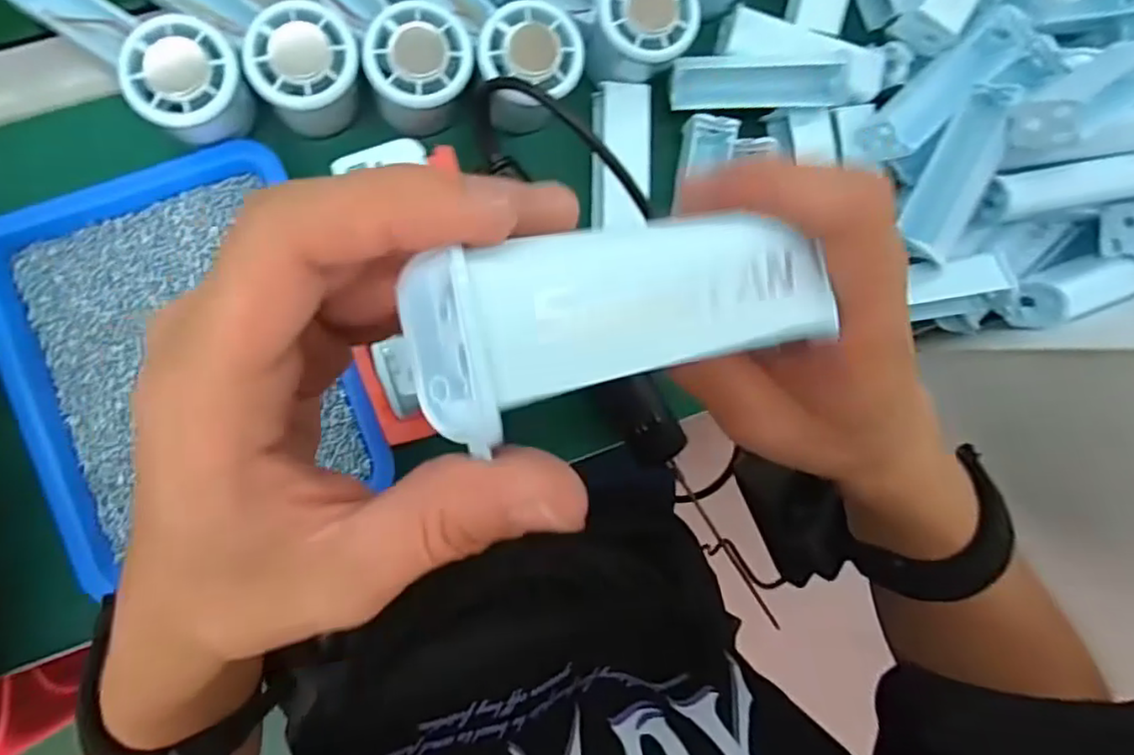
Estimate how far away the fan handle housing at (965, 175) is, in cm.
37.3
